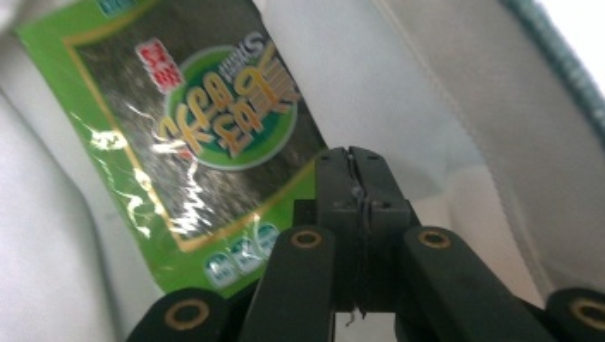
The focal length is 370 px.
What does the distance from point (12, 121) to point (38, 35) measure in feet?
0.12

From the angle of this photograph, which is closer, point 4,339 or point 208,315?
point 208,315

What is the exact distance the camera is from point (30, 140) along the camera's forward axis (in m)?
0.14

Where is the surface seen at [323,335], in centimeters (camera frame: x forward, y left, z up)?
(5.0, -0.3, -2.2)

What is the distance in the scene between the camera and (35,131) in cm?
15.7

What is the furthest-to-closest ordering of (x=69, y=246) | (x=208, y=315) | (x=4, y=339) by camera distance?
(x=69, y=246) > (x=4, y=339) > (x=208, y=315)

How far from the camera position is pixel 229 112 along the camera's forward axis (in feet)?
0.49

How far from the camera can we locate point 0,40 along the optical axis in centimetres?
14.7

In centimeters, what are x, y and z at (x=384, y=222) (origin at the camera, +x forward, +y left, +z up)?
(7.7, -1.7, -1.1)

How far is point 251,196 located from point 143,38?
0.08 meters

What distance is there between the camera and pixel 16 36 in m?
0.15

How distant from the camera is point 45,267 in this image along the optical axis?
0.439 feet

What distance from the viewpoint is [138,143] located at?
0.14 metres

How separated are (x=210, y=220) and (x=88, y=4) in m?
0.10

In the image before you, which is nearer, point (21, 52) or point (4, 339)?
point (4, 339)

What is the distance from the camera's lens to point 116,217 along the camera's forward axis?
15.2cm

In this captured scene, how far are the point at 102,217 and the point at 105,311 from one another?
3.6 centimetres

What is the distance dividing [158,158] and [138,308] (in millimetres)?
59

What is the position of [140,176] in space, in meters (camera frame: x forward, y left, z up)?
(0.139, 0.059, -0.002)

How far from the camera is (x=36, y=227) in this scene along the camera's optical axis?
0.449 feet

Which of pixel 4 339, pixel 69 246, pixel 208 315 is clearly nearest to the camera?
pixel 208 315

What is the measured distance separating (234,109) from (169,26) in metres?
0.04
